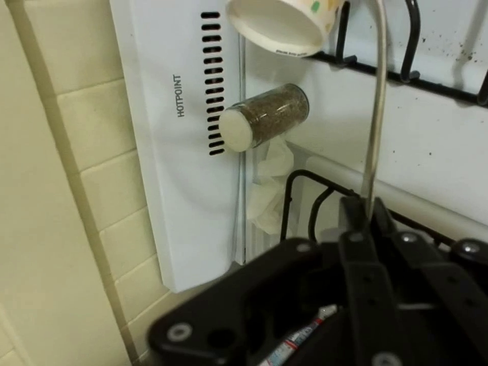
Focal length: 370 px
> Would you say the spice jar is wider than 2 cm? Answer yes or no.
yes
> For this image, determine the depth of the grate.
29.7 cm
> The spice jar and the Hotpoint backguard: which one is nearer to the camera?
the spice jar
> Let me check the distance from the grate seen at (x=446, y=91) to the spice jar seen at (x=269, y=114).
14.8 cm
